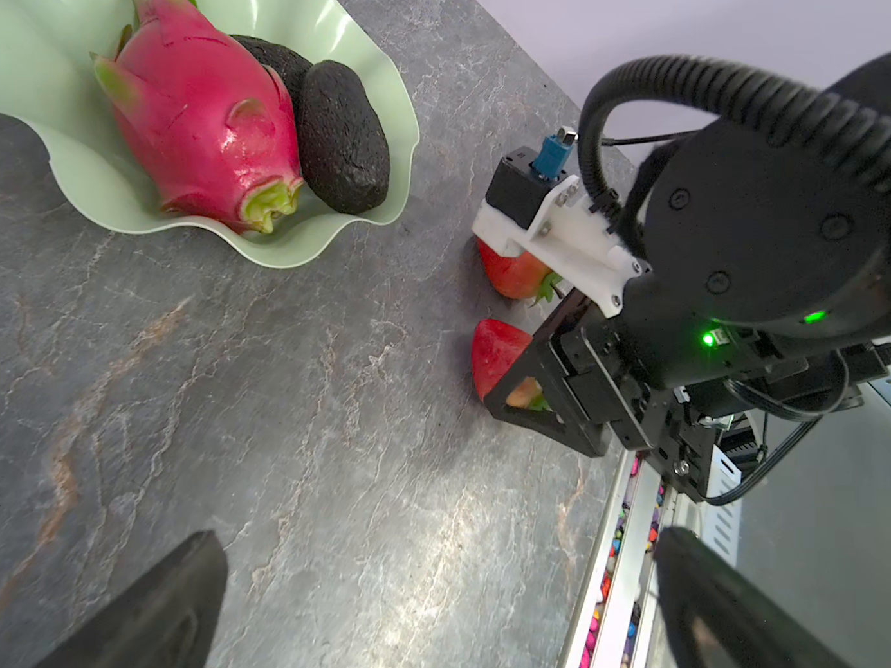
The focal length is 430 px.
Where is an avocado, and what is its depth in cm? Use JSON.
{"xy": [343, 148], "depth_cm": 24.3}
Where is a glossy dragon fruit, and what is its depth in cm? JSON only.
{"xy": [202, 103], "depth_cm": 20.4}
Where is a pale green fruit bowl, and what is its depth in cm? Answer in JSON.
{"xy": [56, 4], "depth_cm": 23.0}
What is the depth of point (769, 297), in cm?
11.1
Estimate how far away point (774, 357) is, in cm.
17.9
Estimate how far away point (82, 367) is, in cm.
21.4
